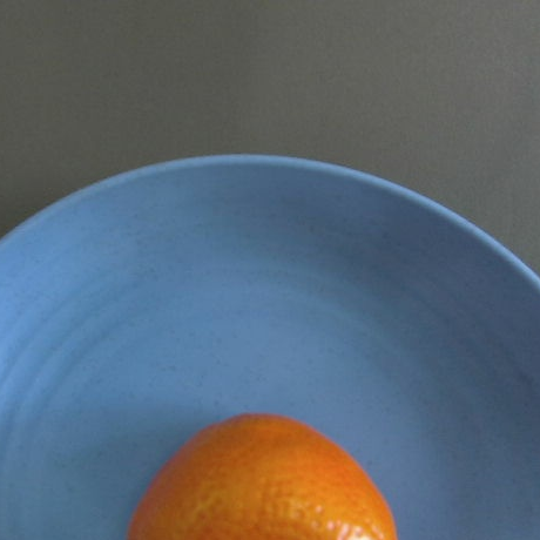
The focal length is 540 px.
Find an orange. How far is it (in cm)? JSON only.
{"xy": [261, 490], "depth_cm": 13.3}
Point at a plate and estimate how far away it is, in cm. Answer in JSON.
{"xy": [193, 292], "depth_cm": 18.6}
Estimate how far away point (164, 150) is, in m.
0.190
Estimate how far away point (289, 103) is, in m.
0.185
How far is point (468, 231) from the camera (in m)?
0.160
